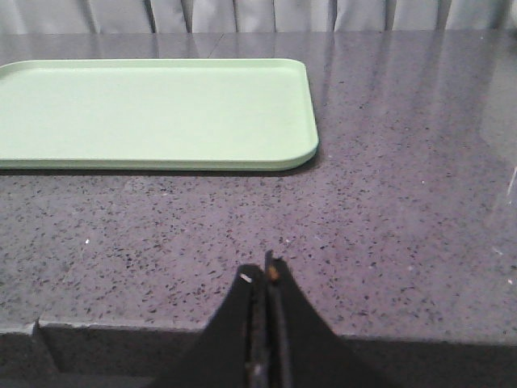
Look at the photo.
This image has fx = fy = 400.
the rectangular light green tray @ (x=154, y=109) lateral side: Left
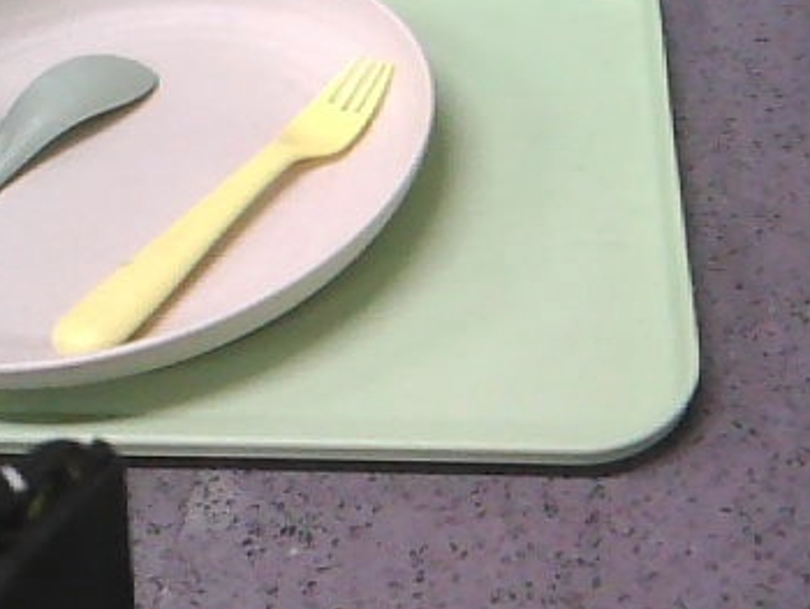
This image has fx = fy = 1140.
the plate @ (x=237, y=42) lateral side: Left
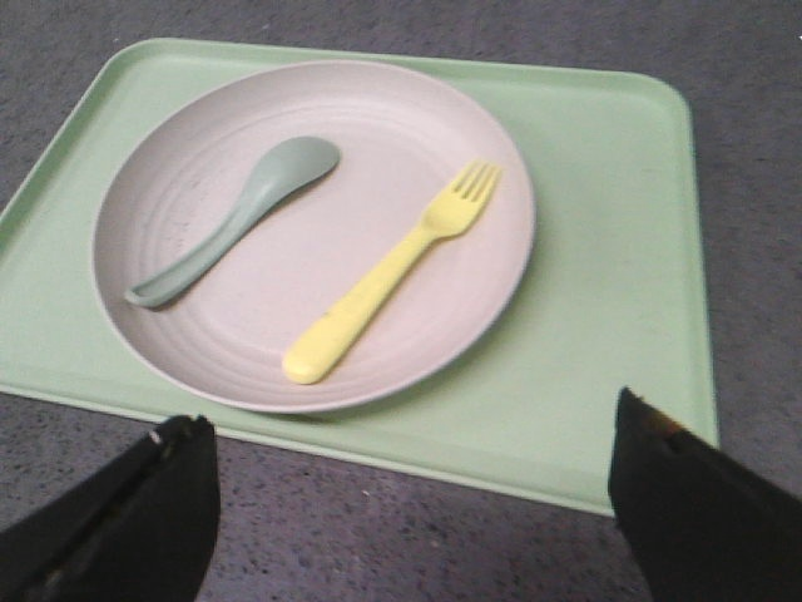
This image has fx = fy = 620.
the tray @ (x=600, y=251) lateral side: Right
